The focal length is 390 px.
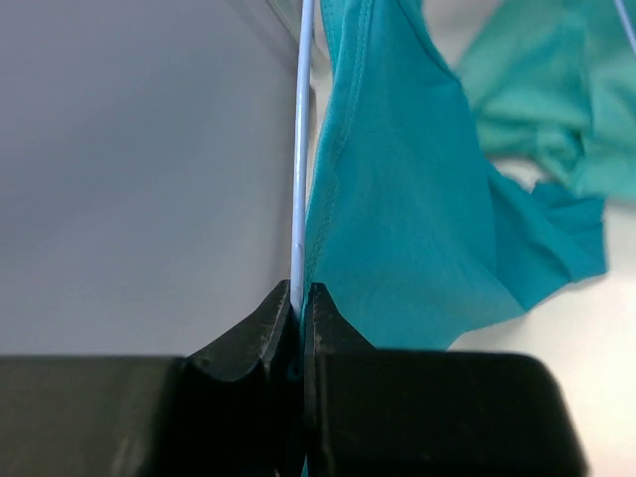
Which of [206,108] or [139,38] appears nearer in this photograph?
[139,38]

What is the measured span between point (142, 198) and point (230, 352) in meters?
0.314

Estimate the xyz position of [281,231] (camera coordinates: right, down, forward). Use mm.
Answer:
(-49, -20, 590)

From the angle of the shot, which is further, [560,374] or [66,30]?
[560,374]

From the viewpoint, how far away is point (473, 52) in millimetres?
500

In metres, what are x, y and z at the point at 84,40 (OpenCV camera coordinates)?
(-0.178, -0.158, 0.298)

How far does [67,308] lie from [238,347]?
274 millimetres

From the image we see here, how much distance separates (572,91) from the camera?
419 mm

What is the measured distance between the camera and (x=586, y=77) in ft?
1.318

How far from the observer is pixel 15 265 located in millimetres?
260

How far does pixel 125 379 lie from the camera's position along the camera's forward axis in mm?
33

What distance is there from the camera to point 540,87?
1.426 ft

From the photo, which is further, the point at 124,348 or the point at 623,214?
the point at 623,214

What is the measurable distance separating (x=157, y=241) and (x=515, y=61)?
0.433m

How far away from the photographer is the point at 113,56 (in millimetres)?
320

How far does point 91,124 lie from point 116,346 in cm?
18.7

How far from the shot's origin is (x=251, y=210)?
515 mm

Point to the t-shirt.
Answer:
(397,199)

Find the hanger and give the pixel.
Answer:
(299, 149)
